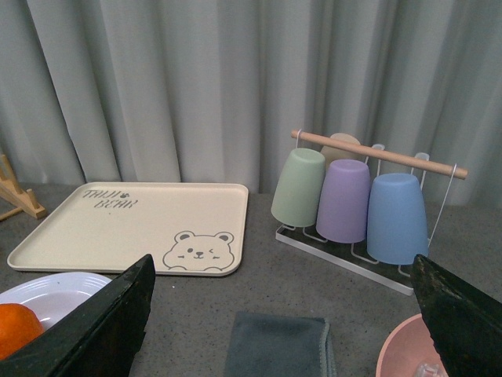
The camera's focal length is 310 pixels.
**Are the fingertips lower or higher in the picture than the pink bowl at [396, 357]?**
higher

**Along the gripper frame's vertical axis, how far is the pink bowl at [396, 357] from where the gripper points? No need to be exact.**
down: 8 inches

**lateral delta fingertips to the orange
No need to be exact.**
left: 10 inches

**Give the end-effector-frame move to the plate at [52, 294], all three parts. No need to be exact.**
left: 11 inches, down: 10 inches, forward: 8 inches

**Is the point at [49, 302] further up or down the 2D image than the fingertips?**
down

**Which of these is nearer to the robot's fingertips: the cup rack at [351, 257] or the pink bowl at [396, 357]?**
the pink bowl

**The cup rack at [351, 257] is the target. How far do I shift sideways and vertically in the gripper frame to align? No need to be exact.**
right: 6 inches, down: 10 inches

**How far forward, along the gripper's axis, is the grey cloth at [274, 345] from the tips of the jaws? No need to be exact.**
6 inches

